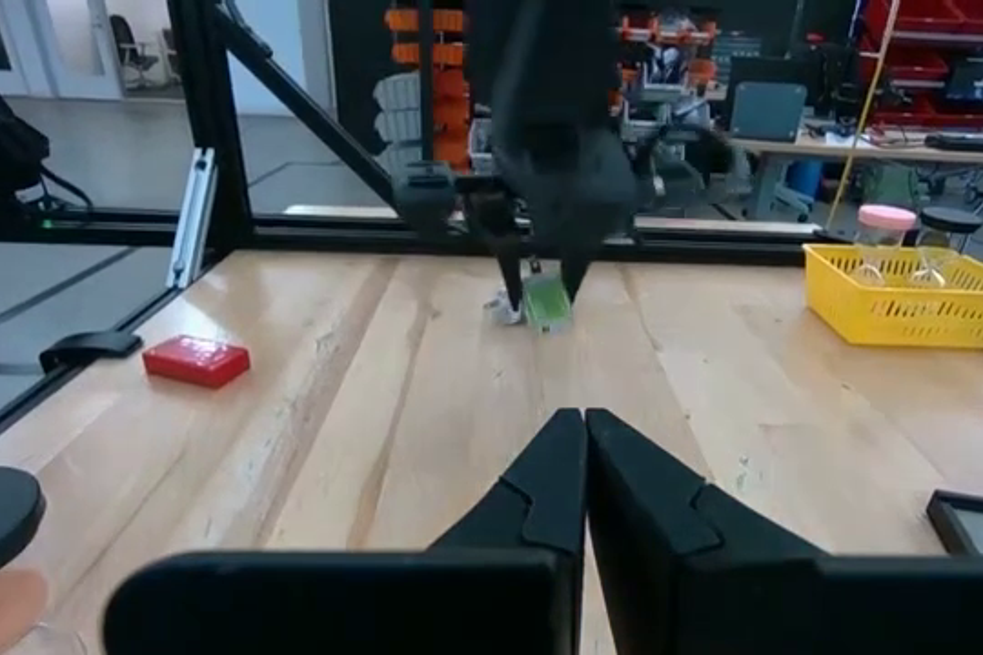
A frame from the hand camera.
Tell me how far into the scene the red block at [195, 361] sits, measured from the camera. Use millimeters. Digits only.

401

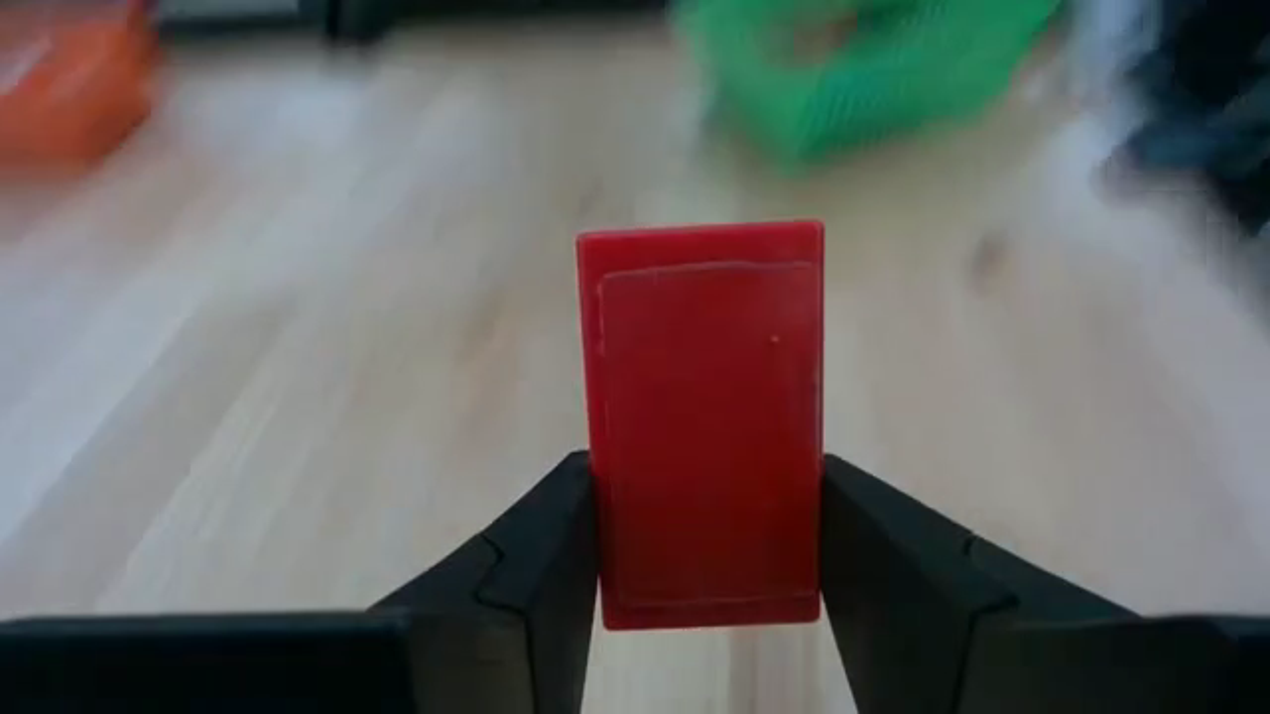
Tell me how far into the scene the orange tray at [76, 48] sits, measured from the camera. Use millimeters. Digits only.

368

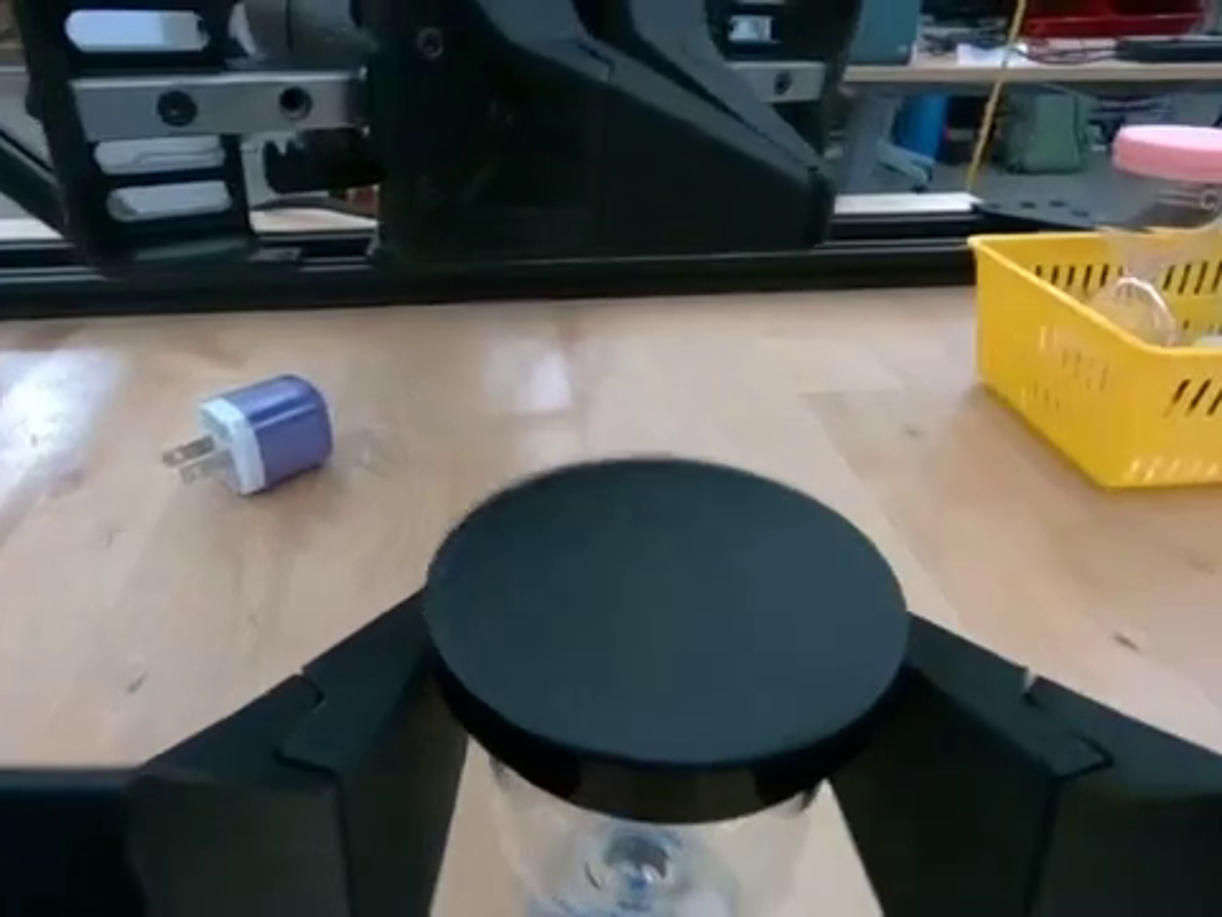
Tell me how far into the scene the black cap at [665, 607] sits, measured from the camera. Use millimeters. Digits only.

78

